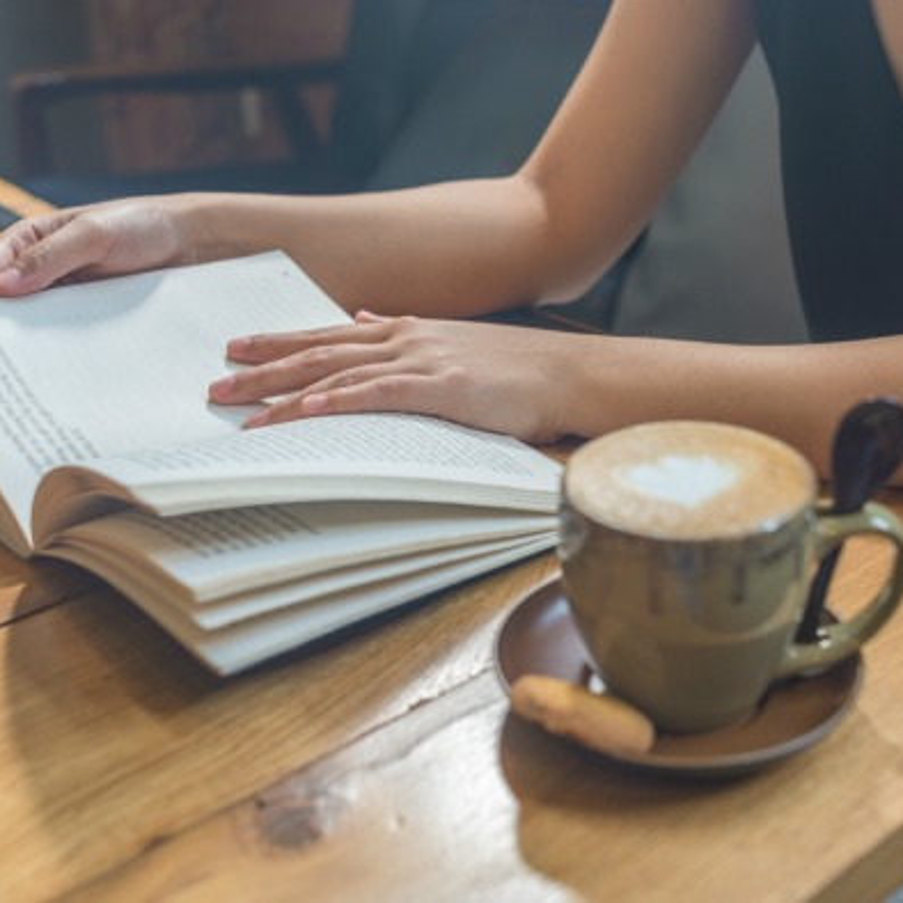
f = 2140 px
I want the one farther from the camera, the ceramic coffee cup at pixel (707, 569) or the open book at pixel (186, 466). The open book.
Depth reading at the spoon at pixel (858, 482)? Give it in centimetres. 74.7 centimeters.
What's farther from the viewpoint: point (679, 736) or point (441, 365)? Point (441, 365).
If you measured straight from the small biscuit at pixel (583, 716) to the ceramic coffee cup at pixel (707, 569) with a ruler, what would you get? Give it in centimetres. 8.2 centimeters.
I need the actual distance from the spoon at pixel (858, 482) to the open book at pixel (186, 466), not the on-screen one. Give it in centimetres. 26.9 centimeters.
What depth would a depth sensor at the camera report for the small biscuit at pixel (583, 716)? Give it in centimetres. 75.8 centimeters.
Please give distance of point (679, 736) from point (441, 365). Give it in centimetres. 29.6 centimeters.
